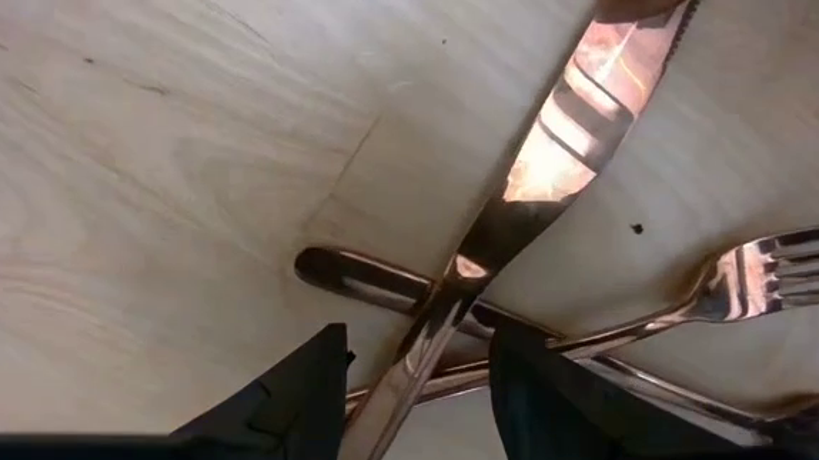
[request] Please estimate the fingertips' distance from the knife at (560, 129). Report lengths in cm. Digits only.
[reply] 5.9
